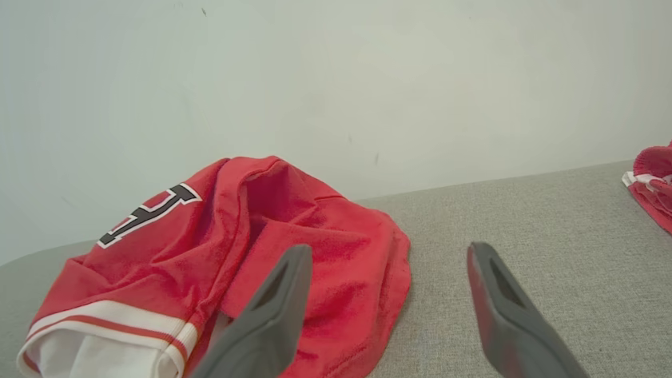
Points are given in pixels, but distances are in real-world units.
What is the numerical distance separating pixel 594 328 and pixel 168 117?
658mm

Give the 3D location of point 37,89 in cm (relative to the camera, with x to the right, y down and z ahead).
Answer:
(-47.2, -15.6, 72.2)

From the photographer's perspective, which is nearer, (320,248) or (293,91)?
(320,248)

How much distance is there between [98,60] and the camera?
2.210 feet

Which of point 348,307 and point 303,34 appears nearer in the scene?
point 348,307

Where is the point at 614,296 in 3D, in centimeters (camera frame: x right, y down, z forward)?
(17.1, 6.4, 20.6)

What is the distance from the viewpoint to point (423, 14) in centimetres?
52.6

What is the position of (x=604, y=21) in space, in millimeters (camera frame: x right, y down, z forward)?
(337, -215, 467)

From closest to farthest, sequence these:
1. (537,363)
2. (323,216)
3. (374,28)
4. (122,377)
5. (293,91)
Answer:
(537,363) < (122,377) < (323,216) < (374,28) < (293,91)

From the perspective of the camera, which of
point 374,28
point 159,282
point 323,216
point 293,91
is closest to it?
point 159,282

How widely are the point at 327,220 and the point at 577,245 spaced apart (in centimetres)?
18.6

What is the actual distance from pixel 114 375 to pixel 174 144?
21.10 inches

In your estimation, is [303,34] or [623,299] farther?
[303,34]

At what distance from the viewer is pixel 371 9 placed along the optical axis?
0.542 meters

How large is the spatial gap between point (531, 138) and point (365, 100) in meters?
0.246

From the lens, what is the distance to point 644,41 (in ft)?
1.506

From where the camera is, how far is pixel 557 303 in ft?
0.708

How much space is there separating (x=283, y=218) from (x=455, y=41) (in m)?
0.384

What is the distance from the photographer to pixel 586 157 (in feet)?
1.710

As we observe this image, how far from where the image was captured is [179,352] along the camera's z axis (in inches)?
8.14

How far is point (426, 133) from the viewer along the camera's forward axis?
1.891ft

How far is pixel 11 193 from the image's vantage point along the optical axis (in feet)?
2.704

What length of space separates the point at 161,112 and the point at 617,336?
67.9 cm
